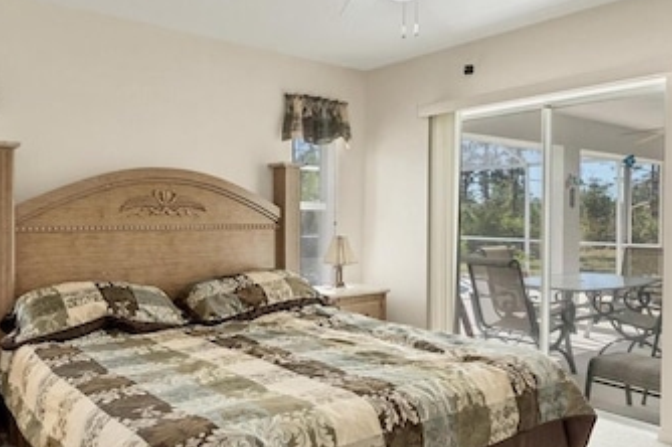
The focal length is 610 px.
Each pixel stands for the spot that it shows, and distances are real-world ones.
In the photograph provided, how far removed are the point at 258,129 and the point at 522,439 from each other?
9.40 ft

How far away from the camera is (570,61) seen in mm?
3983

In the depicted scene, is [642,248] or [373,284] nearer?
[642,248]

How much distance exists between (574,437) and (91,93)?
10.9 feet

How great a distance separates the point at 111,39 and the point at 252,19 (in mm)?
927

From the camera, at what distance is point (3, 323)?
3116 millimetres

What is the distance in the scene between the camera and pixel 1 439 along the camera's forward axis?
315cm

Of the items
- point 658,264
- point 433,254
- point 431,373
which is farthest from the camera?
point 433,254

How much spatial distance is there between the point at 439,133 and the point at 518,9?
117 cm

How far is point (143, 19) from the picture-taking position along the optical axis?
3.87 metres

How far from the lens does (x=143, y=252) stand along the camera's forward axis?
12.4ft

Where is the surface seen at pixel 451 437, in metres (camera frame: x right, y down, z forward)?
(0.44, 0.83, 2.41)

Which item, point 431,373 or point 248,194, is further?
point 248,194

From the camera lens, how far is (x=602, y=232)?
13.4 ft

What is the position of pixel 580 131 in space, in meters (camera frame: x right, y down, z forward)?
(1.59, -0.61, 4.19)

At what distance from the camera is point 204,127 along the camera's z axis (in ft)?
14.1

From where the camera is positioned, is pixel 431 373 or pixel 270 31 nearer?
pixel 431 373

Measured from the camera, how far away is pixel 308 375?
2539 mm

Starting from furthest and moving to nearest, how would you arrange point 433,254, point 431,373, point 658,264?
point 433,254, point 658,264, point 431,373

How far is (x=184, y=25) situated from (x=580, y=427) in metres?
3.33

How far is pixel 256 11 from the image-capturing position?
3774 millimetres

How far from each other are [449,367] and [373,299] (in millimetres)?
2088

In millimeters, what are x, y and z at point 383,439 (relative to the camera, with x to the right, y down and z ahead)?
(159, 773, 2189)
